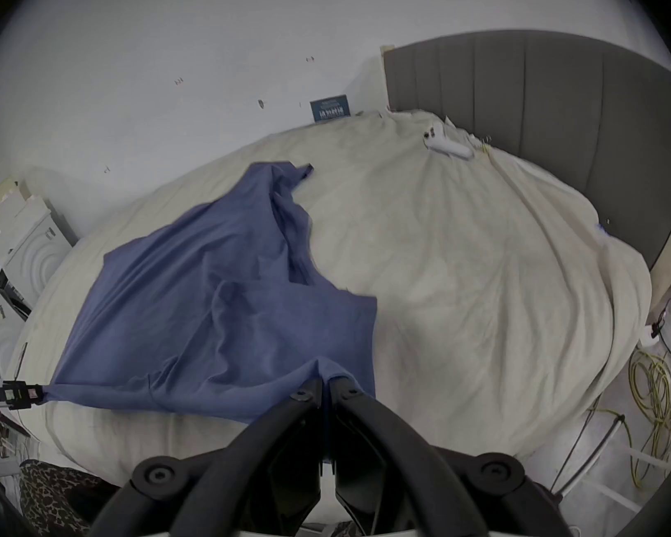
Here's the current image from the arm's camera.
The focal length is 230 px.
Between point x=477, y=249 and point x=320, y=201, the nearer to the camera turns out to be point x=477, y=249.
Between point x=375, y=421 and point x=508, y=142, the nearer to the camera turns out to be point x=375, y=421.
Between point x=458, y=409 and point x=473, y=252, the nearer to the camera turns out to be point x=458, y=409.
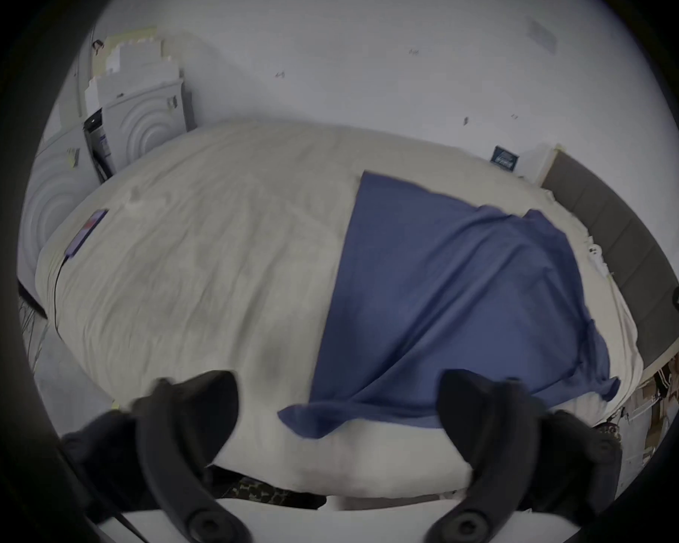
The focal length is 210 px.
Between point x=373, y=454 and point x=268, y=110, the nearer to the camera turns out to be point x=373, y=454.
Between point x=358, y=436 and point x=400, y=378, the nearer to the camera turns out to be point x=358, y=436.
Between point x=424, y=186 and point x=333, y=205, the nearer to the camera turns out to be point x=333, y=205.
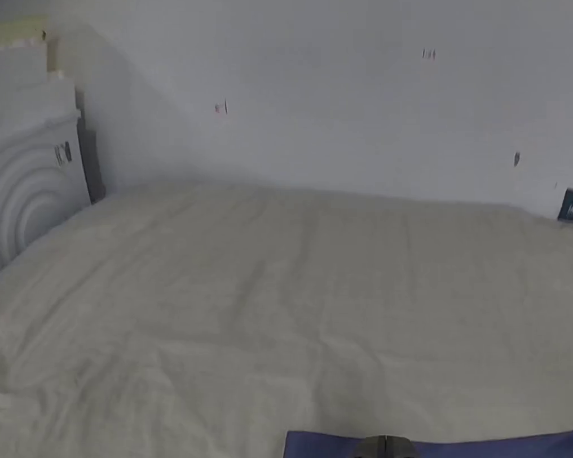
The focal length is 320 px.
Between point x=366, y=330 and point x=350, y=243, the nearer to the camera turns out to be point x=366, y=330.
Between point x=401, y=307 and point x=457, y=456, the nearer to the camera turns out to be point x=457, y=456.
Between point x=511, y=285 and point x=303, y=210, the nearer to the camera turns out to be point x=511, y=285.
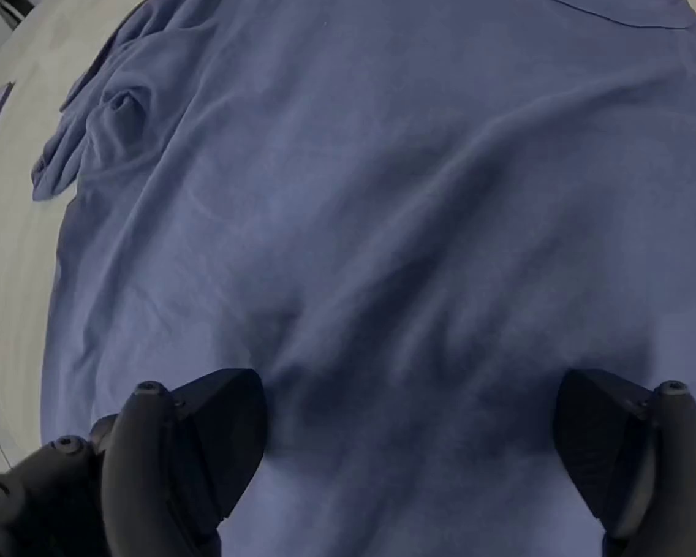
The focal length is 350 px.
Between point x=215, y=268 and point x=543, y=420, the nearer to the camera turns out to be point x=543, y=420.
